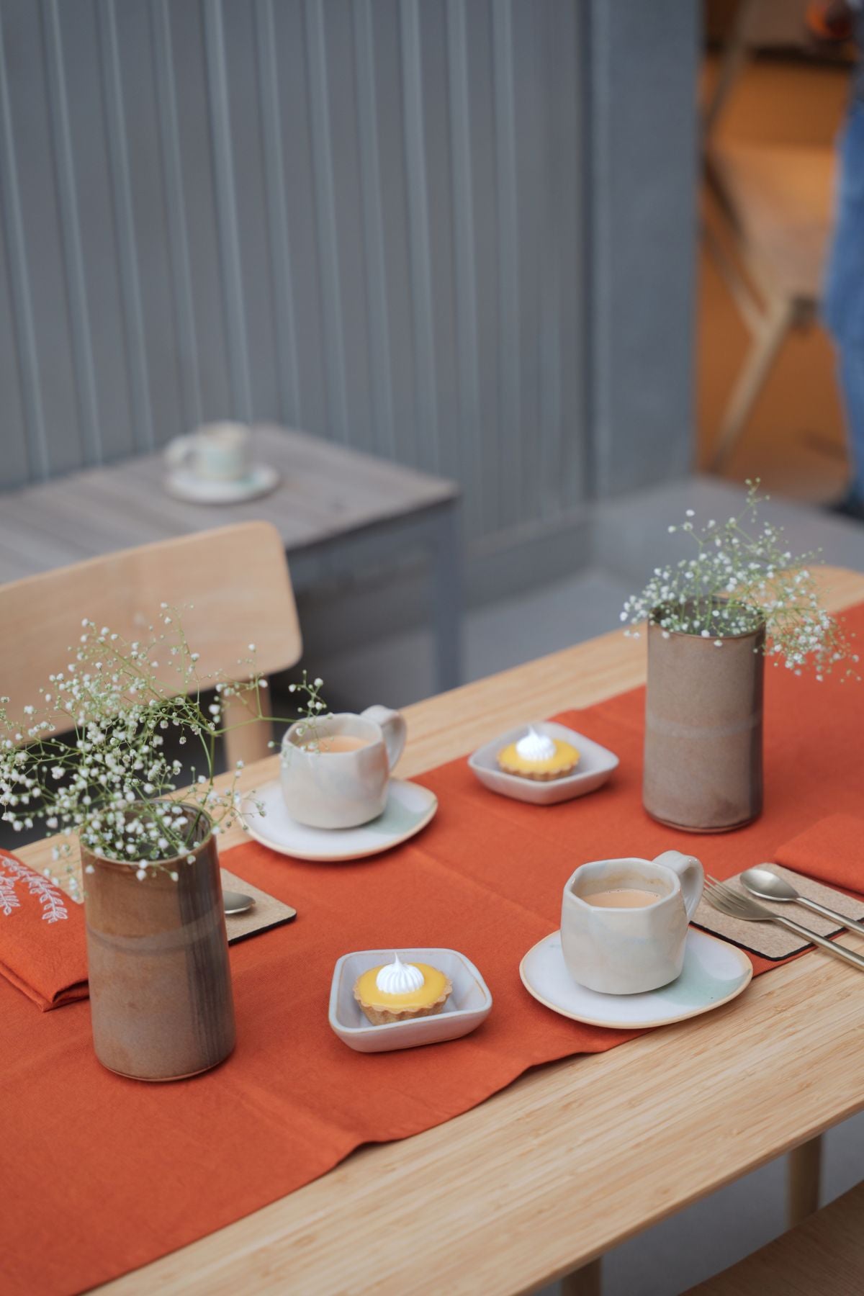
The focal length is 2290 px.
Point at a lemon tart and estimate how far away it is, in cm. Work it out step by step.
Location: (402, 991)
Edge pixels: (354, 996), (452, 986)
Apparent size = sqrt((452 - 354)^2 + (996 - 986)^2) = 99 px
Actual size ≈ 6.4 cm
Distance from the camera = focal length * actual size / apparent size = 2290 * 6.4 / 99 = 148.0 cm
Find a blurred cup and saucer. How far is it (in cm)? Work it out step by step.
Location: (217, 466)
Edge pixels: (166, 460), (277, 473)
Apparent size = sqrt((277 - 166)^2 + (473 - 460)^2) = 112 px
Actual size ≈ 14.6 cm
Distance from the camera = focal length * actual size / apparent size = 2290 * 14.6 / 112 = 298.5 cm
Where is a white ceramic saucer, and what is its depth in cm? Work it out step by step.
Location: (639, 1010)
Edge pixels: (528, 989), (747, 981)
Apparent size = sqrt((747 - 528)^2 + (989 - 981)^2) = 219 px
Actual size ≈ 14.5 cm
Distance from the camera = focal length * actual size / apparent size = 2290 * 14.5 / 219 = 151.6 cm
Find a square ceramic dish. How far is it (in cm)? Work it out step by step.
Location: (416, 1028)
Edge pixels: (330, 1007), (491, 997)
Apparent size = sqrt((491 - 330)^2 + (1007 - 997)^2) = 161 px
Actual size ≈ 10.4 cm
Distance from the camera = focal length * actual size / apparent size = 2290 * 10.4 / 161 = 147.9 cm
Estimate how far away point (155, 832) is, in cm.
140.2
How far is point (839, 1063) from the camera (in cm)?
144.1
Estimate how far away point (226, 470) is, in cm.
296.9
